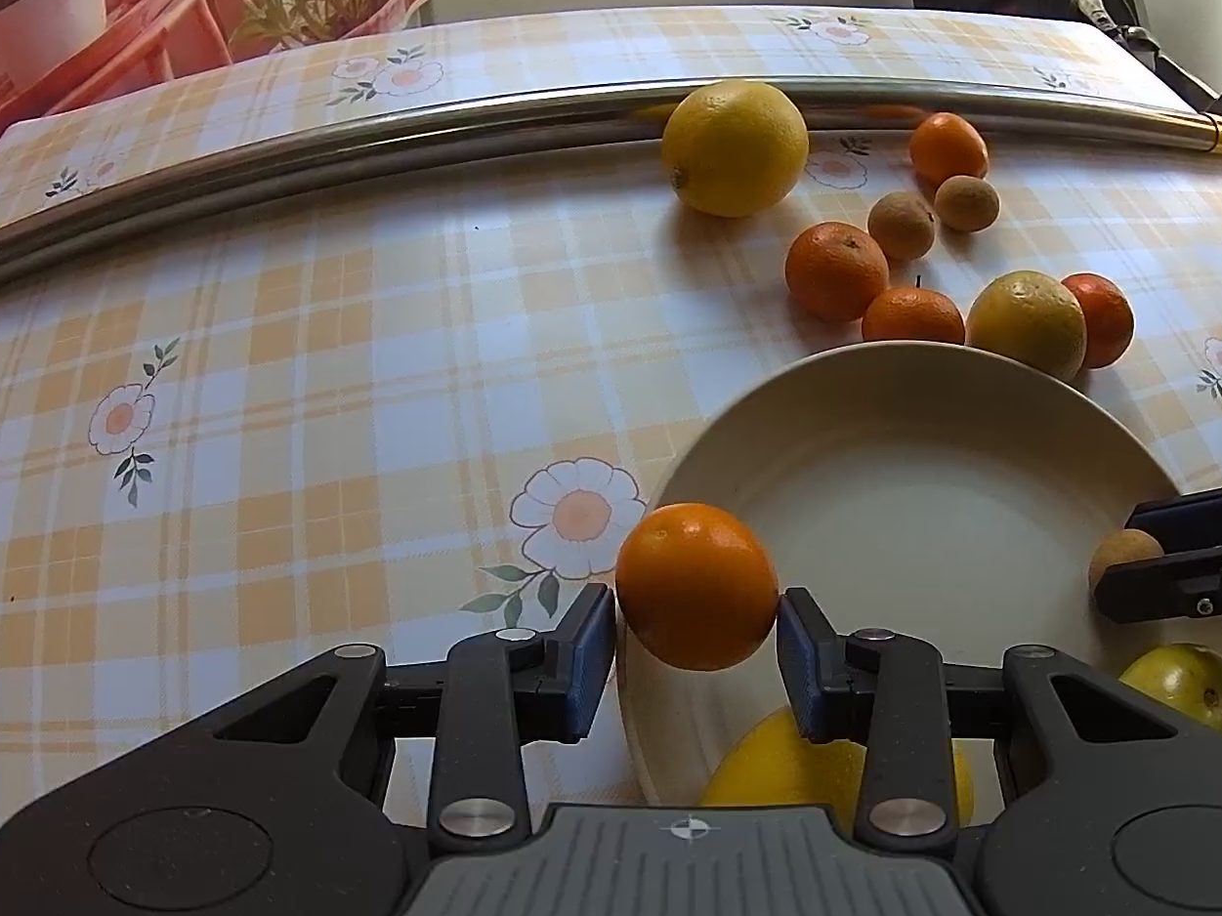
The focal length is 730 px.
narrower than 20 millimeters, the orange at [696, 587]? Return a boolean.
false
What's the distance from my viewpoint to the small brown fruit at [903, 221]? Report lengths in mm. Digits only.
277
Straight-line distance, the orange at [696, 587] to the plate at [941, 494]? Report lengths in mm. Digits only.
120
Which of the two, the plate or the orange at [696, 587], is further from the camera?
plate
